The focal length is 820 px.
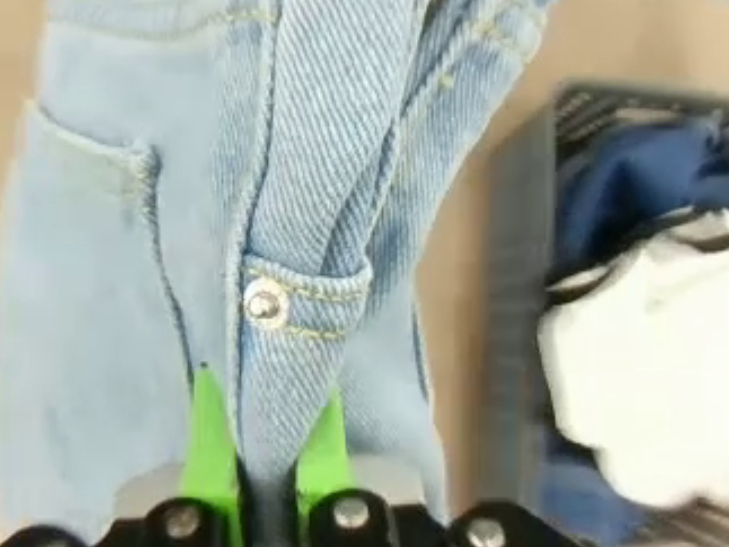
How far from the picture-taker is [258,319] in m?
0.116

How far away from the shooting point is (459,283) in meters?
0.585

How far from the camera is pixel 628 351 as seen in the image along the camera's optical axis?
0.442m

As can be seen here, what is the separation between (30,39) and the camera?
0.532m

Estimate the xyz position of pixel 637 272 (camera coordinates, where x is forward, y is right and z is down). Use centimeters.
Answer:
(42.6, 14.6, 0.1)

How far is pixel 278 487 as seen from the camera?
0.125 m

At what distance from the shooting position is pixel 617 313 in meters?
0.425

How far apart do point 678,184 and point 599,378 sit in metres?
0.127

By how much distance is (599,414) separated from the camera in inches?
17.73

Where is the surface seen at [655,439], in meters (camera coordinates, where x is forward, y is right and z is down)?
(0.489, 0.182, 0.105)

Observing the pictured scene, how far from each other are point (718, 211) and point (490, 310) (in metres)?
0.174

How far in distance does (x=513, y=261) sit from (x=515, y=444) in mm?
117

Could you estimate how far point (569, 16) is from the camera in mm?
609

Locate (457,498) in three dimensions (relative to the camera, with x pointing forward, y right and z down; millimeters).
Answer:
(577, 67, 162)

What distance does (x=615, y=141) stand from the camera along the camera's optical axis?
0.485 metres

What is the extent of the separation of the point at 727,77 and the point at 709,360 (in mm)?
282

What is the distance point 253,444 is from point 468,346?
47.2cm
